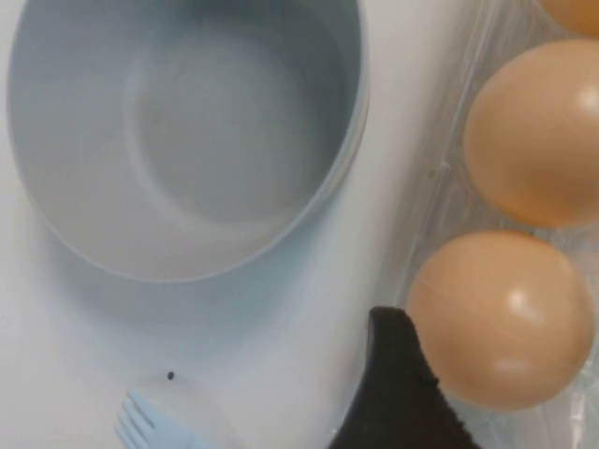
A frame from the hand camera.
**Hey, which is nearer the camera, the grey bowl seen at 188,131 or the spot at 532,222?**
The spot at 532,222 sits closer.

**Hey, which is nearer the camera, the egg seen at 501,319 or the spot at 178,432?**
The egg seen at 501,319 sits closer.

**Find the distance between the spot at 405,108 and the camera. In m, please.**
About 0.205 m.

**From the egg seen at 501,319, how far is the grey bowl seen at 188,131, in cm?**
Around 15.4 cm.

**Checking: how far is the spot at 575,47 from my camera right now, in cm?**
The depth is 14.0 cm.

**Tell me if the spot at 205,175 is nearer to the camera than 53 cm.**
Yes.

